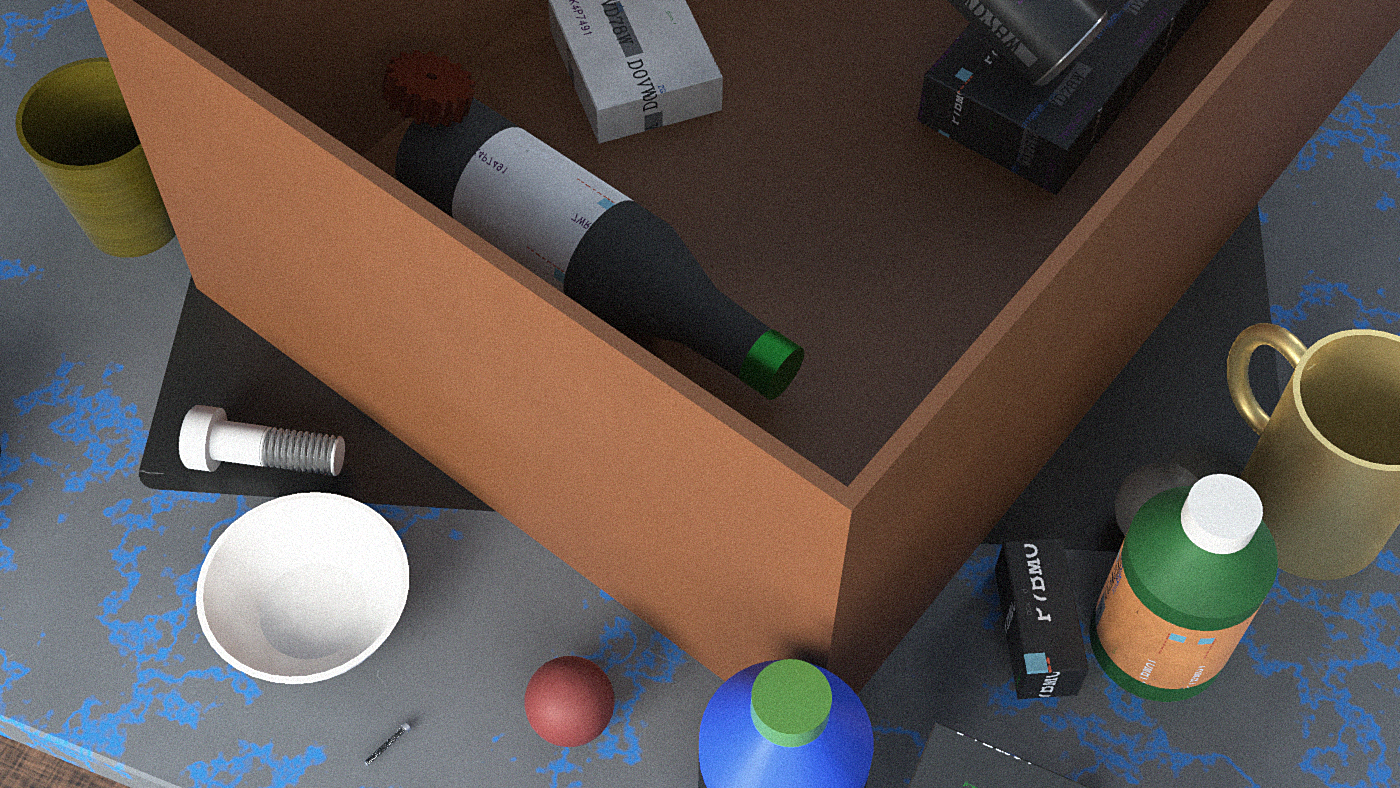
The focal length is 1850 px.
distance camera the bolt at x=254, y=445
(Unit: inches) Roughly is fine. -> 35 in
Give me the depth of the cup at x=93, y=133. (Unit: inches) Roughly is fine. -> 38 in
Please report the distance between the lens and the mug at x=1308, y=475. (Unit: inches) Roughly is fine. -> 32 in
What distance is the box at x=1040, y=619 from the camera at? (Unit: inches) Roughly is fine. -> 33 in
